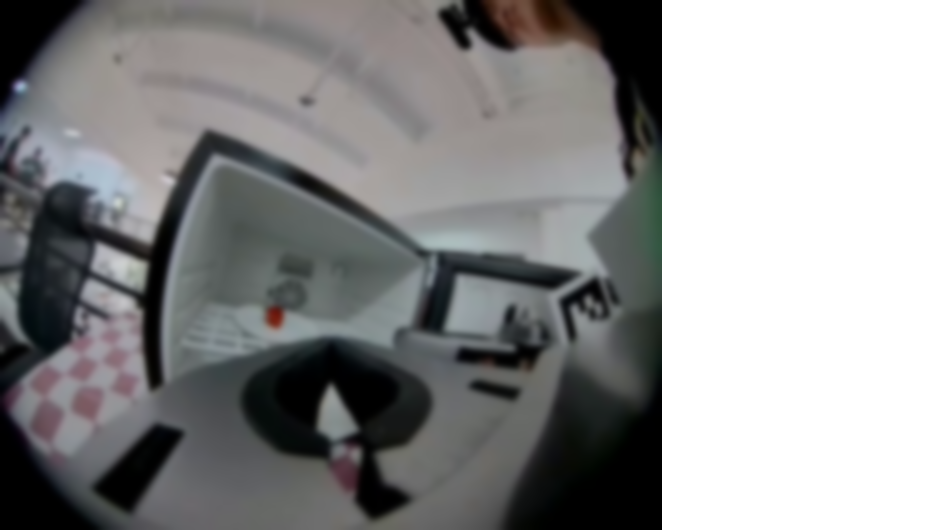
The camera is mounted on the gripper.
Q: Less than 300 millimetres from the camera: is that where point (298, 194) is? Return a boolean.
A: True
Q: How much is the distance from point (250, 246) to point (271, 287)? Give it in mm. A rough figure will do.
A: The distance is about 101 millimetres.
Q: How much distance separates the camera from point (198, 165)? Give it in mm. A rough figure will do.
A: 100 millimetres, roughly.
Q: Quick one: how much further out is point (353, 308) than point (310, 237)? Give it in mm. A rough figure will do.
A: 115 millimetres, approximately.
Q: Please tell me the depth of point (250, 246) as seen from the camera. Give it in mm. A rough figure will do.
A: About 312 millimetres from the camera.
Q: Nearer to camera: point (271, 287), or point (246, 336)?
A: It looks like point (246, 336) is nearer.
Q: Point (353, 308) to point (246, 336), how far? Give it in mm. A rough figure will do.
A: roughly 282 millimetres
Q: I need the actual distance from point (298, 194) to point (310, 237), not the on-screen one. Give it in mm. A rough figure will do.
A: Roughly 152 millimetres.
